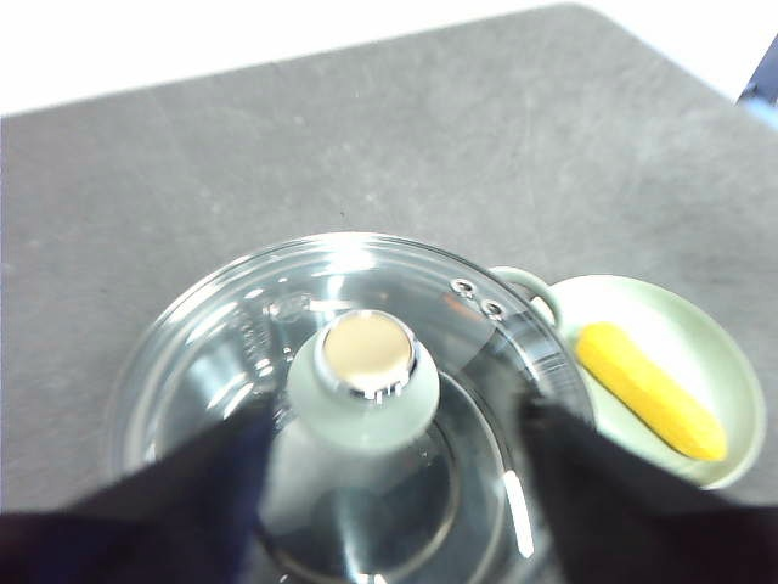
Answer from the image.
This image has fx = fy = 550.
Identify the corn and give its position relative to the camera as x, y, z in centimeters, using the axes x right, y down, z forward.
16.3, 4.7, 43.5
Using the camera's axis convention (x right, y down, z forward), give the vector in centimeters that goes from the gripper's fingertips to the lid.
-0.2, 0.0, 10.1
